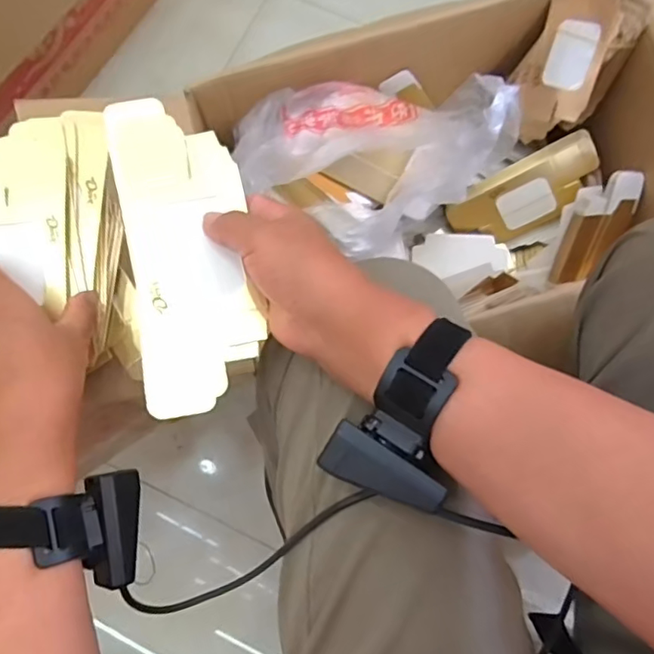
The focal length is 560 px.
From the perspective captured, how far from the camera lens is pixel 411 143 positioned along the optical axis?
54.9 cm

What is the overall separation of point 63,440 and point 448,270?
1.832 feet

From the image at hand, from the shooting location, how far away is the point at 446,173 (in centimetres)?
50.0

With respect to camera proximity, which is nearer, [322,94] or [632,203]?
[322,94]

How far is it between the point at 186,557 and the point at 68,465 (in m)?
0.488

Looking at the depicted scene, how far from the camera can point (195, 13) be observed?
3.050 ft

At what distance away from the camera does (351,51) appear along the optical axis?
2.149ft

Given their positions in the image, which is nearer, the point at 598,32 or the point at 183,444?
the point at 598,32

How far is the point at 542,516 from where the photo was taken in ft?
0.873

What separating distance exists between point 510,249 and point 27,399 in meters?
0.668

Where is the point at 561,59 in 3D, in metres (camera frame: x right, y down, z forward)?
(0.281, -0.320, 0.672)

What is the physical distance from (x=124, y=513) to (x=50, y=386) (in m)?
0.092

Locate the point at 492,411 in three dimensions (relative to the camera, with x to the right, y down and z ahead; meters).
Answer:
(0.081, 0.042, 0.275)

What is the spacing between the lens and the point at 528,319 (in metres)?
0.584

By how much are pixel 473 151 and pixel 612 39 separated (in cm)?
29.5

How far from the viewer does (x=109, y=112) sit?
40.1 centimetres

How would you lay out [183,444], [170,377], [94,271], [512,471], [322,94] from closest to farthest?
[512,471]
[170,377]
[94,271]
[322,94]
[183,444]

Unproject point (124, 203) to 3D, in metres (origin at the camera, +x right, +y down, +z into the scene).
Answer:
(-0.140, -0.086, 0.390)

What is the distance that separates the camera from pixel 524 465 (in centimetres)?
26.7

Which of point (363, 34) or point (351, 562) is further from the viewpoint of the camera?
point (363, 34)

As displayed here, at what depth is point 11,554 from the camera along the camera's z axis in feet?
0.963

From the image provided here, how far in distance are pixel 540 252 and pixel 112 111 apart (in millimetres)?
607

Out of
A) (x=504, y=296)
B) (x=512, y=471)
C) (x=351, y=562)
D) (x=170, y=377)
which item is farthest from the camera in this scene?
(x=504, y=296)
